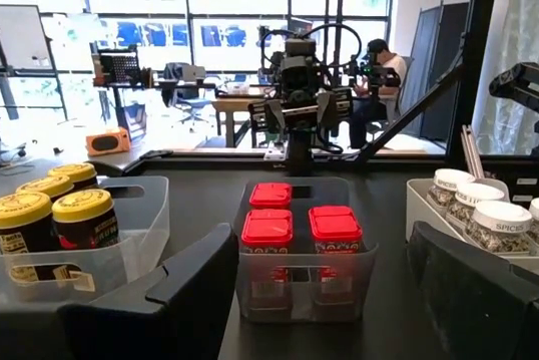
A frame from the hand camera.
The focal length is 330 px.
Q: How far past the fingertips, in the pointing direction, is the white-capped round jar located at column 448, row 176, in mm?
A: Looks like 281 mm.
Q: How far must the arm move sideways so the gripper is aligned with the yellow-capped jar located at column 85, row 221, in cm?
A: Roughly 20.6 cm left for the yellow-capped jar located at column 85, row 221.
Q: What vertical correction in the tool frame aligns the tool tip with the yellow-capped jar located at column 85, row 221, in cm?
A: The TCP, moving up or down in the gripper frame to center on the yellow-capped jar located at column 85, row 221, needs to go 8.1 cm down.
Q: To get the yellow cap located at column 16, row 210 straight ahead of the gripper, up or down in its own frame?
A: In the end effector's frame, pointing straight at the yellow cap located at column 16, row 210 requires the gripper to move down.
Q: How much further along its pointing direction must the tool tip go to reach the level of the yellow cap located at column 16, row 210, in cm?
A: Roughly 17.4 cm ahead of the tips.
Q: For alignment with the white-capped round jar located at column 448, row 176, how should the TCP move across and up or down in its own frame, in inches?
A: The alignment correction needed for the white-capped round jar located at column 448, row 176 in gripper coordinates is 7.1 in right and 2.8 in down.
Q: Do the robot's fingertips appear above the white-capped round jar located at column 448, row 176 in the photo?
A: No.
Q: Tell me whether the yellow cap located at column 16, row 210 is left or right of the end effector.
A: It's left for the yellow cap located at column 16, row 210.
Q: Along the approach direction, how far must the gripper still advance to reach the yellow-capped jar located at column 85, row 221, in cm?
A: 17.7 cm forward.
